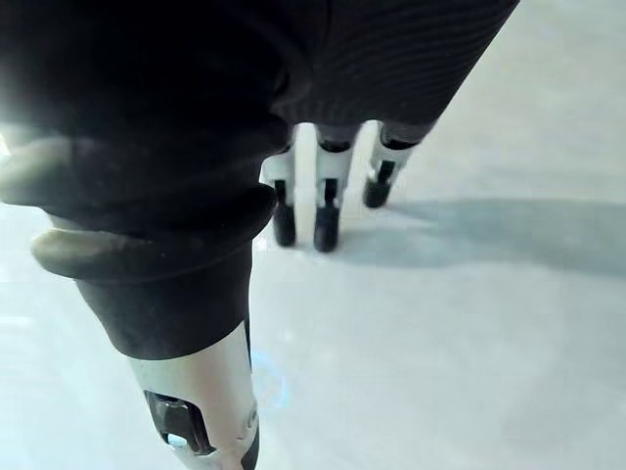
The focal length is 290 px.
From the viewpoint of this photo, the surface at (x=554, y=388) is nine centimetres away.
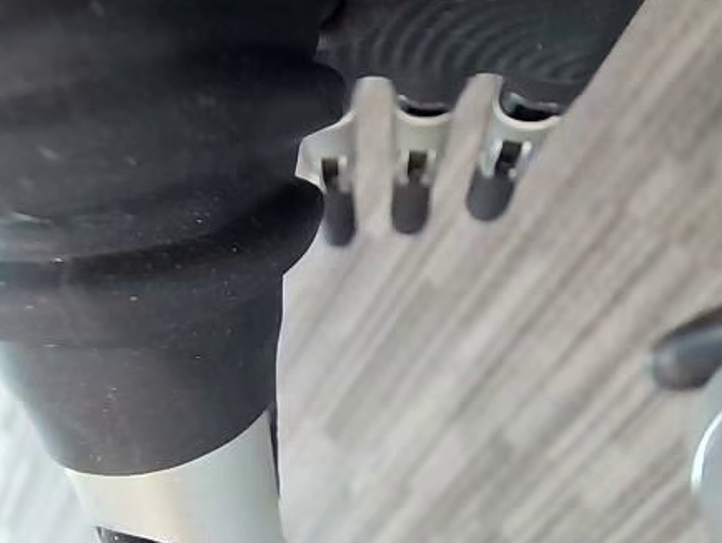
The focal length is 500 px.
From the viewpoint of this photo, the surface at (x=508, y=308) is fifty-five centimetres away.
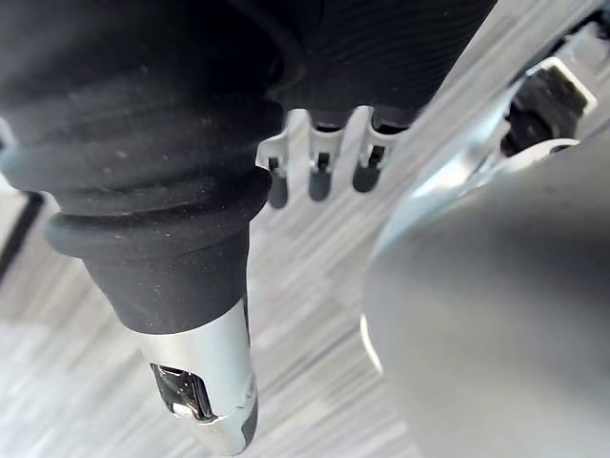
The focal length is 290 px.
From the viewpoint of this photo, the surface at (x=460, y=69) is forty-six centimetres away.
